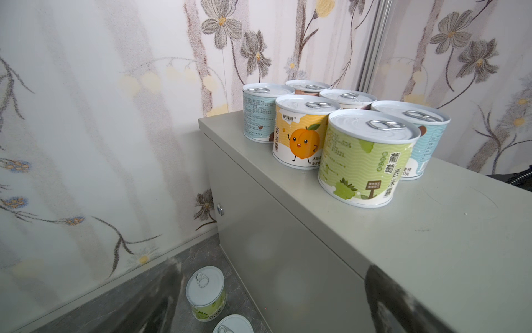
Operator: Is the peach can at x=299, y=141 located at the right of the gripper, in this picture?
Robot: yes
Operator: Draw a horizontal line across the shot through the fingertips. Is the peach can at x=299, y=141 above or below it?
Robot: above
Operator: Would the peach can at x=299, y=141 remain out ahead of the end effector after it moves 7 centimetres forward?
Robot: yes
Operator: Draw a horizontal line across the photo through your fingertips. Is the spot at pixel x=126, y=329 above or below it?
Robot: below
